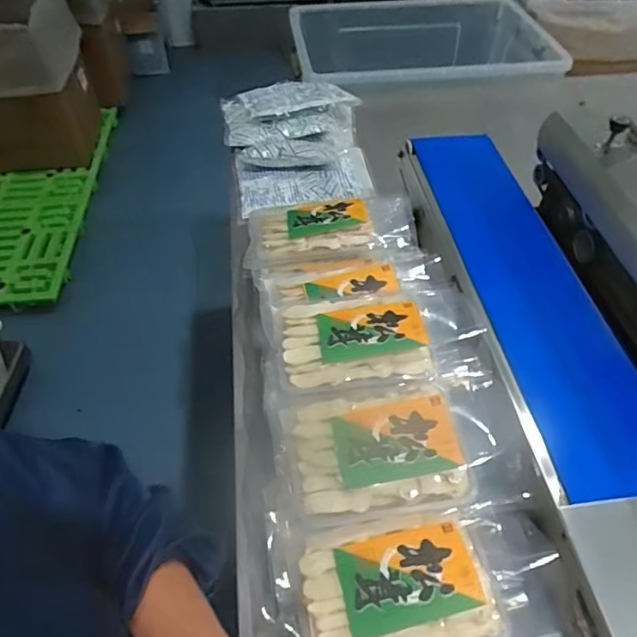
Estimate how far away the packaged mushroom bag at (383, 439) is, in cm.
53.5
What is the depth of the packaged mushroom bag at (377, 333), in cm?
61.3
